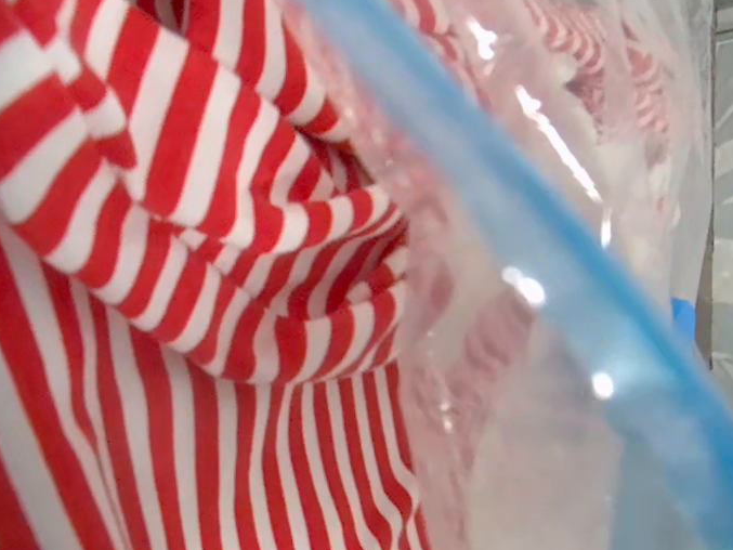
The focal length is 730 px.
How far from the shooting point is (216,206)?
11.3 centimetres

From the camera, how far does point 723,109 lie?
62.9 centimetres

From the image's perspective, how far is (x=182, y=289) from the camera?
0.11 meters

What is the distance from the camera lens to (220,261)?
116mm

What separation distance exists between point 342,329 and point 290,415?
0.066 ft

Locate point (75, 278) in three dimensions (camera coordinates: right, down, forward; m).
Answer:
(-0.041, 0.000, 0.097)

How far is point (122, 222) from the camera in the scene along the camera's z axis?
0.328ft

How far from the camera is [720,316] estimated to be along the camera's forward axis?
0.60m

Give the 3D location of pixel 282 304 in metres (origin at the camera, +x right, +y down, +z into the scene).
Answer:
(-0.016, 0.005, 0.131)

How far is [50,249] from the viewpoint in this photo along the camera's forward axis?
3.65 inches

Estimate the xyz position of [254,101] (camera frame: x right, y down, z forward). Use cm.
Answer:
(-2.0, -2.7, 12.3)

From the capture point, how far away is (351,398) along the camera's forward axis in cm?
17.0

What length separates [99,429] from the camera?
10.2cm
